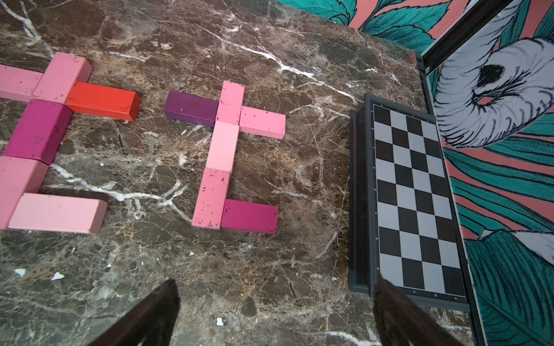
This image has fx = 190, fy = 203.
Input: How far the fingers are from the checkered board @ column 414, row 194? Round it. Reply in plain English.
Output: The gap between the jaw tips and the checkered board @ column 414, row 194 is about 24 centimeters.
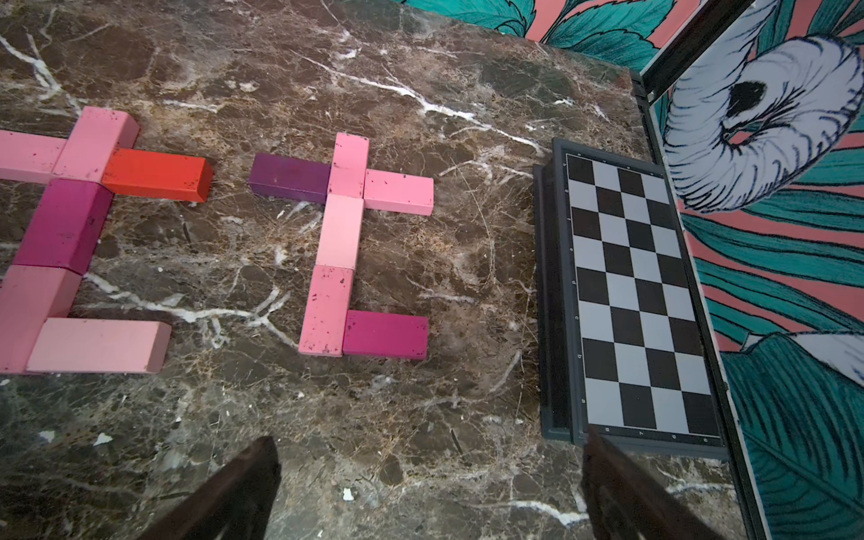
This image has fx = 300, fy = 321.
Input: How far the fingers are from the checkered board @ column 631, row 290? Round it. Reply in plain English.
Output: The gap between the jaw tips and the checkered board @ column 631, row 290 is about 24 centimeters.
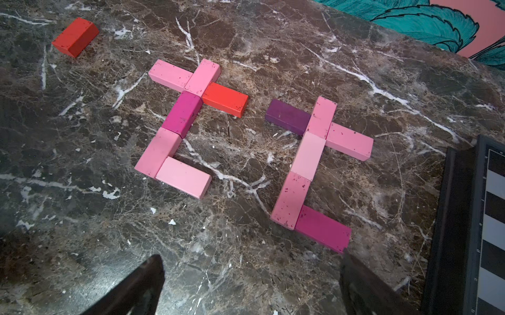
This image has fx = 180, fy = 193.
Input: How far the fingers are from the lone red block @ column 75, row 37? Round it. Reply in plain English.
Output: The gap between the jaw tips and the lone red block @ column 75, row 37 is about 40 centimeters.
